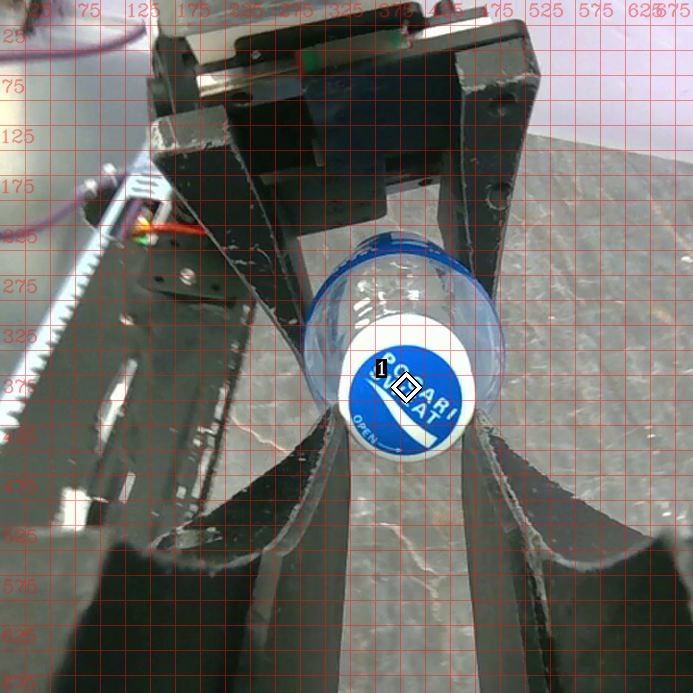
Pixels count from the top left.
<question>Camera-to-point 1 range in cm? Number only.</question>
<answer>13.4</answer>
